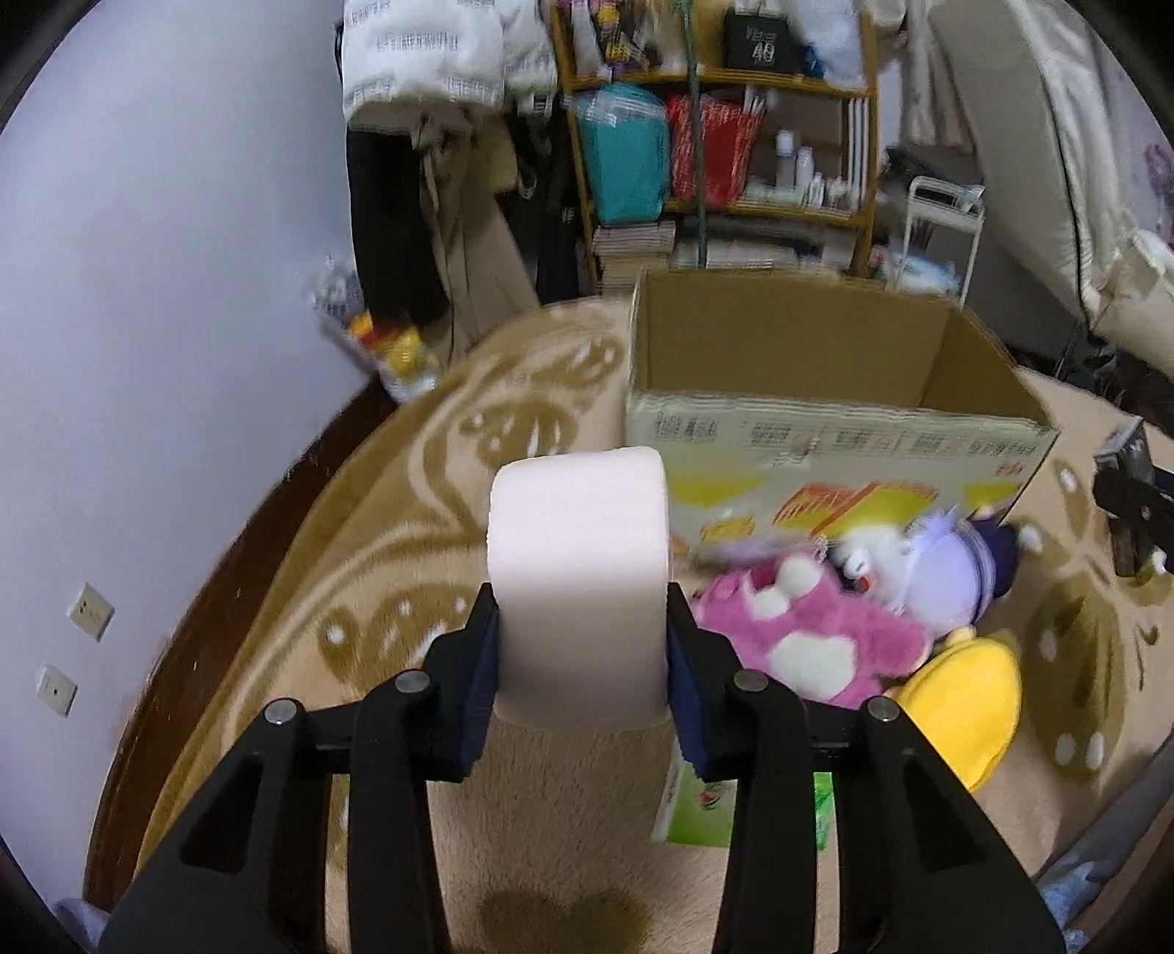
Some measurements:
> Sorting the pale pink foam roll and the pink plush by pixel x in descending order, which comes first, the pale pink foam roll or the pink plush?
The pink plush.
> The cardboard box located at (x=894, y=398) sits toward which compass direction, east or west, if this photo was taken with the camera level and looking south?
West.
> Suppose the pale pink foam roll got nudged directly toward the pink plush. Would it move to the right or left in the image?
Right.
